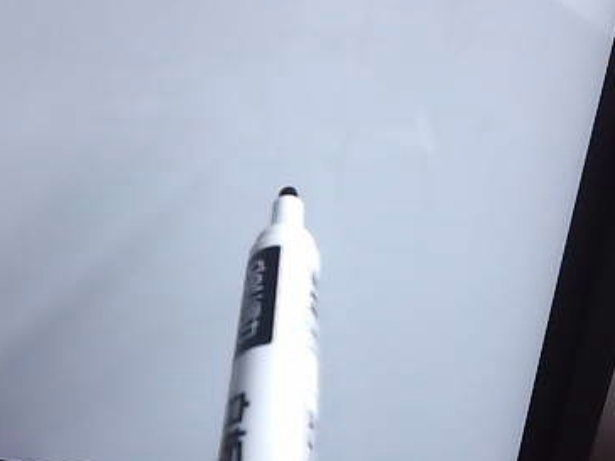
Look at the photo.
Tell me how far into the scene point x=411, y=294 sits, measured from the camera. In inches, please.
Point x=411, y=294 sits about 17.5 inches away.

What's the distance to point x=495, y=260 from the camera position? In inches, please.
16.9 inches, roughly.

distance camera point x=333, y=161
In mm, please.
Roughly 414 millimeters from the viewpoint.

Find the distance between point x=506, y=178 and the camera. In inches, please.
Estimated at 16.1 inches.

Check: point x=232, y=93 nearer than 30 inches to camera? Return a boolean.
True

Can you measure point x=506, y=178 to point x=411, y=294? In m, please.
It's about 0.088 meters.

